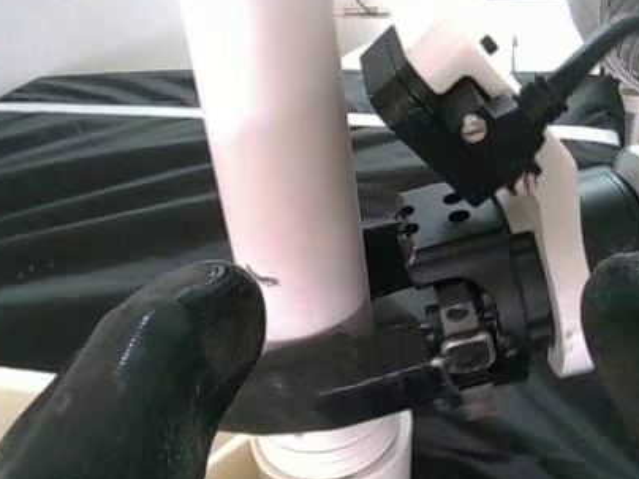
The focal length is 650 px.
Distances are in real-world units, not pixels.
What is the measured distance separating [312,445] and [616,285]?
132mm

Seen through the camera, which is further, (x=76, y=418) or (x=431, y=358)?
(x=431, y=358)

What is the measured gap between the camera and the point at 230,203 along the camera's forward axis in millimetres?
174

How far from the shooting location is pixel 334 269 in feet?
0.577

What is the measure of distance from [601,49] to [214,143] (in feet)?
0.323

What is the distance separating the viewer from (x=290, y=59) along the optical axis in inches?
6.14

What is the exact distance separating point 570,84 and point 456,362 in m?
0.075

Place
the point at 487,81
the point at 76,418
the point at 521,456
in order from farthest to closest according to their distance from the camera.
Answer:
1. the point at 521,456
2. the point at 487,81
3. the point at 76,418

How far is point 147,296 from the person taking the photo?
0.083 m

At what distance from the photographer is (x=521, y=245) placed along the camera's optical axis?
0.551ft

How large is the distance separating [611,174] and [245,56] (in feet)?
0.363

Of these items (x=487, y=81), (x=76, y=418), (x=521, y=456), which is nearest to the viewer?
(x=76, y=418)

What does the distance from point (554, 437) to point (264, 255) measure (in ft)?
0.504

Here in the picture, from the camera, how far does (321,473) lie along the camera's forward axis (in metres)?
0.206

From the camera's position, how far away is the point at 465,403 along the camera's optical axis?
0.590 ft

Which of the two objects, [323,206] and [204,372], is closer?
[204,372]

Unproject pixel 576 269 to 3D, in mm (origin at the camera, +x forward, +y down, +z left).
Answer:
(164, 8, -68)

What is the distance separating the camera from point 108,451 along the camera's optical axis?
0.061 meters

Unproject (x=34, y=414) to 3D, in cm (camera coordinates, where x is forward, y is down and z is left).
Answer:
(6.5, 1.7, 2.8)

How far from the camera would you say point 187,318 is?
0.080 meters

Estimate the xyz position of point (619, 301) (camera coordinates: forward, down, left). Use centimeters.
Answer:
(8.9, 0.9, -4.3)

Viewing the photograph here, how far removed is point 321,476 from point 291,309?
0.065m
